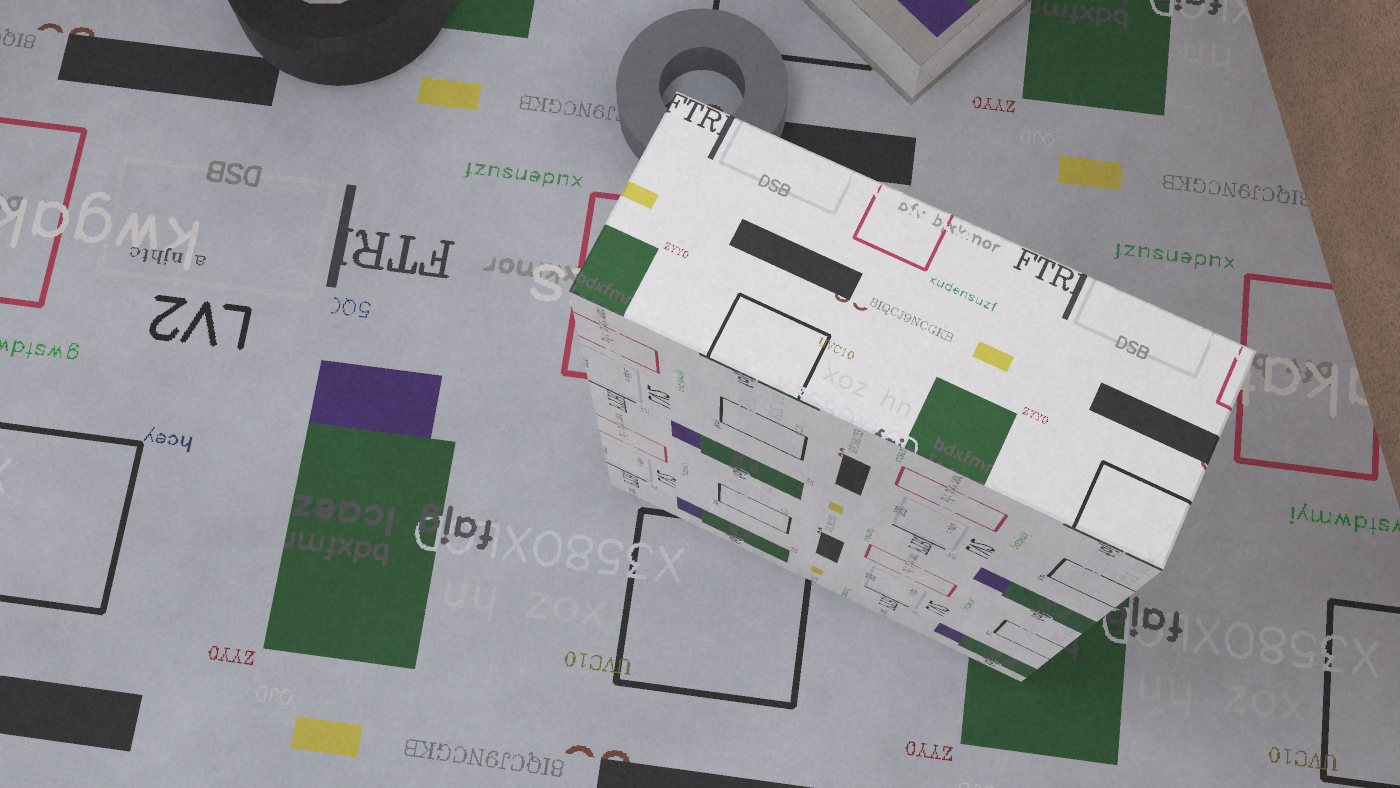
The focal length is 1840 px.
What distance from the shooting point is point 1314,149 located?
672 mm

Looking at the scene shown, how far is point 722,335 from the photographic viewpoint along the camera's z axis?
1.490ft

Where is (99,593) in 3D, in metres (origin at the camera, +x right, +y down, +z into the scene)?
(-0.212, 0.070, 0.649)

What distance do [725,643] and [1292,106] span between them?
0.290 metres

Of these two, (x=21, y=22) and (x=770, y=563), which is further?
(x=21, y=22)

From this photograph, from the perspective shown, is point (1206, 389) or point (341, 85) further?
point (341, 85)

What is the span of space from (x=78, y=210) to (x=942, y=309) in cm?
37.8

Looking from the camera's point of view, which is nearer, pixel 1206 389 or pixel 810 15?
pixel 1206 389

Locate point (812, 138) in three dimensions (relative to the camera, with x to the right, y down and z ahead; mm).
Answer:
(43, -97, 696)

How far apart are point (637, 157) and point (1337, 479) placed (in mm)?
281

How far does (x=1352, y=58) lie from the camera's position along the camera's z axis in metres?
0.626

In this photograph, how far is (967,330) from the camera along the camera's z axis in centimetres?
45.4

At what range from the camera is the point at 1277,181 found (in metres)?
0.690

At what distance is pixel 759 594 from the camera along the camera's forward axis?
2.125 feet

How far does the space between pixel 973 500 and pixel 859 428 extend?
3.6cm

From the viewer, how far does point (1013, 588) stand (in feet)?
1.715

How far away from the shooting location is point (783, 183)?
46.5 centimetres

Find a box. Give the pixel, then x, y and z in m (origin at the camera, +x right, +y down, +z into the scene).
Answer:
[890,392], at (0.047, 0.000, 0.450)
